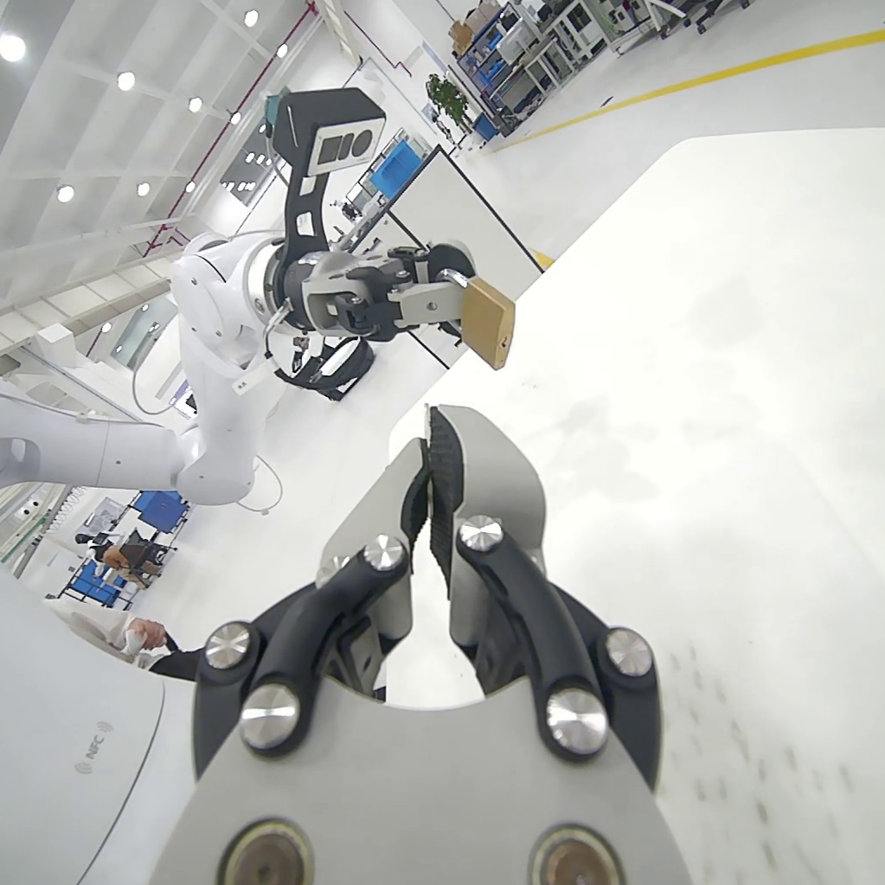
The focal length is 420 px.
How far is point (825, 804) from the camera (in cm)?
13.1
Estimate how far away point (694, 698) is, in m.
0.186
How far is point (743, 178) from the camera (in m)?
0.389
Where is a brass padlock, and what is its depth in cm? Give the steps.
Location: (488, 312)
Opposite edges: (483, 359), (491, 285)
Size in pixels = sqrt((491 - 483)^2 + (359 - 285)^2) = 74 px
Physical size: about 4.2 cm
Depth = focal length * physical size / size in pixels = 420 * 4.2 / 74 = 23.8 cm
